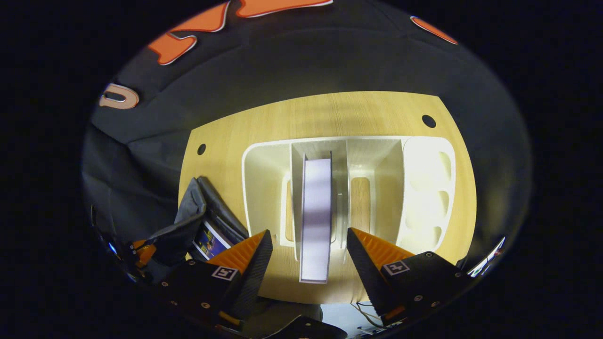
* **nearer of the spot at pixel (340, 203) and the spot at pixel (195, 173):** the spot at pixel (340, 203)
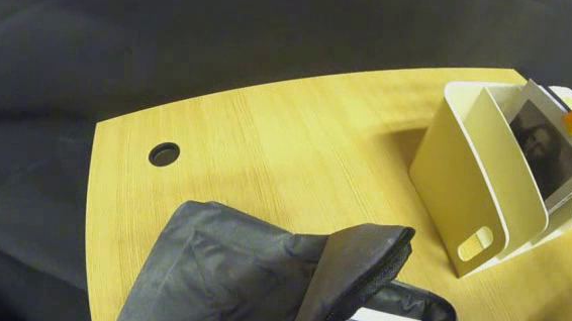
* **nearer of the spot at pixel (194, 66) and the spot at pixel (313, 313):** the spot at pixel (313, 313)
